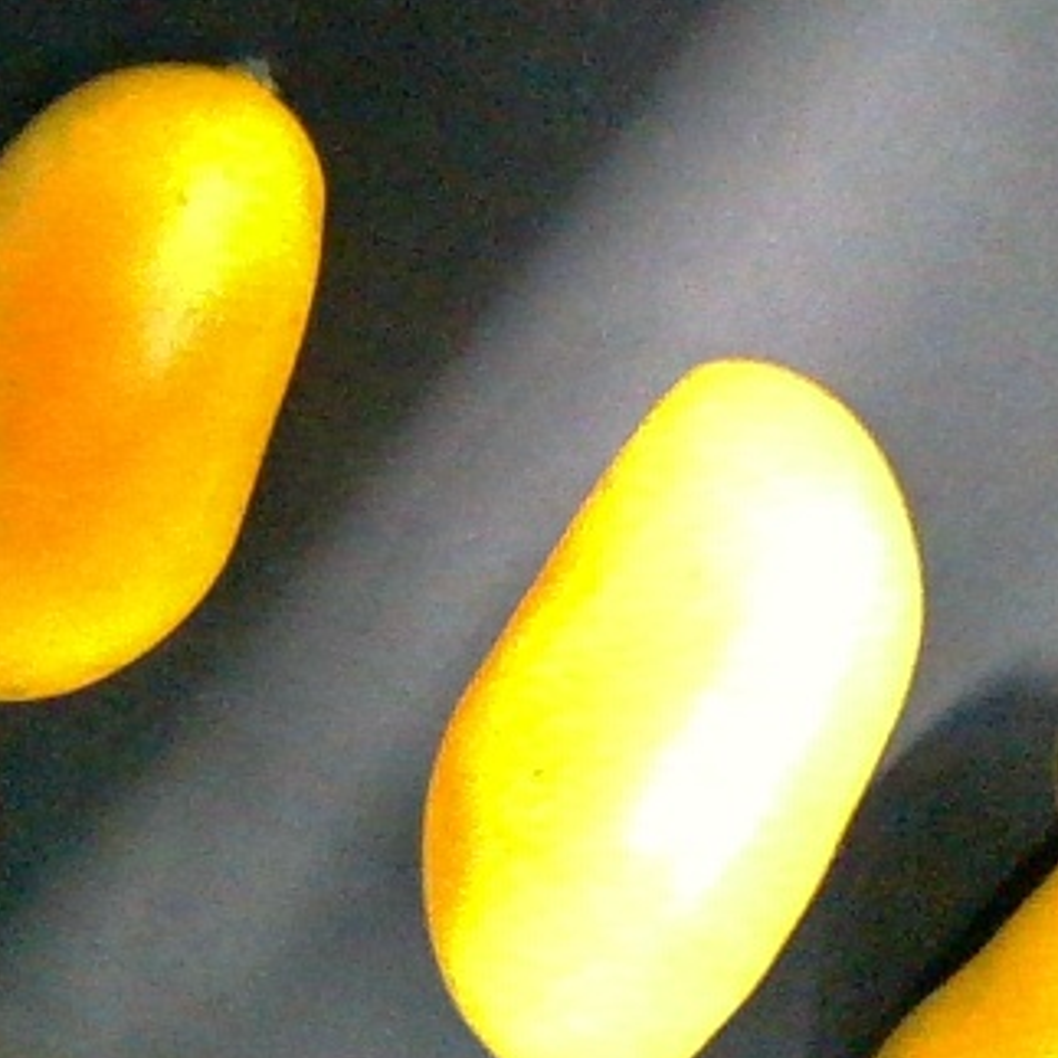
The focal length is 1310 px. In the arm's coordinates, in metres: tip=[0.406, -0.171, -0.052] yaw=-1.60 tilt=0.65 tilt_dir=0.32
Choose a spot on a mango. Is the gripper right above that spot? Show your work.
Mango: at (673, 728)
Spot straight below the gripper: (622, 638)
Offset right in the picture ~ 0.007 m
Offset up in the picture ~ -0.013 m
Picture right, in the arm's axes = (cos(yaw), sin(yaw)) = (cos(-1.60), sin(-1.60)) = (-0.029, -1.000)
Picture up, in the arm's axes = (-sin(yaw), cos(yaw)) = (1.000, -0.029)
Move = offset right * picture right + offset up * picture up = 0.007 * (-0.029, -1.000) + (-0.013) * (1.000, -0.029) = (-0.013, -0.007) m
Target = tip + move = (0.406, -0.171) + (-0.013, -0.007) = (0.393, -0.178) m
Length of the move = sqrt((-0.013)**2 + (-0.007)**2) = 0.015 m
Lined up (within 0.02 m)? 0.015 < 0.02, so yes
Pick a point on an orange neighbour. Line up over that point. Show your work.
Orange neighbour: at (106, 384)
Spot straight below the gripper: (622, 638)
Offset right in the picture ~ -0.080 m
Offset up in the picture ~ 0.037 m
Picture right, in the arm's axes = (cos(yaw), sin(yaw)) = (cos(-1.60), sin(-1.60)) = (-0.029, -1.000)
Picture up, in the arm's axes = (-sin(yaw), cos(yaw)) = (1.000, -0.029)
Move = offset right * picture right + offset up * picture up = -0.080 * (-0.029, -1.000) + 0.037 * (1.000, -0.029) = (0.039, 0.079) m
Target = tip + move = (0.406, -0.171) + (0.039, 0.079) = (0.445, -0.092) m
Length of the move = sqrt(0.039**2 + 0.079**2) = 0.088 m
Lined up to begin with (within 0.02 m)? 0.088 >= 0.02, so no
